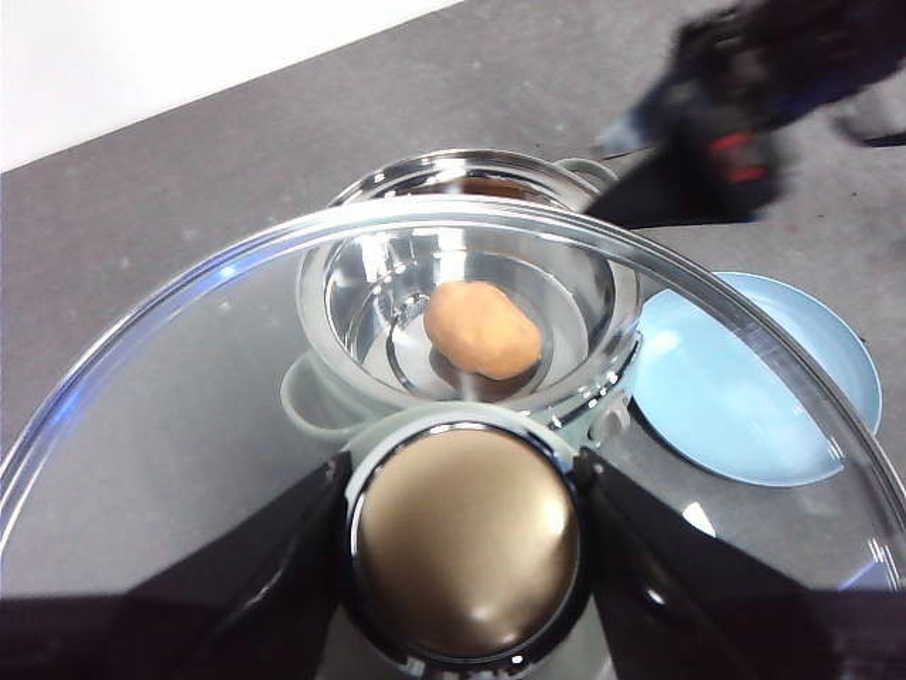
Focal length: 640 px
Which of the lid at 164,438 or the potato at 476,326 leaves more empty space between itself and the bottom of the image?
the potato

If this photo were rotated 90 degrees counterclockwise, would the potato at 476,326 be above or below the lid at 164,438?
above

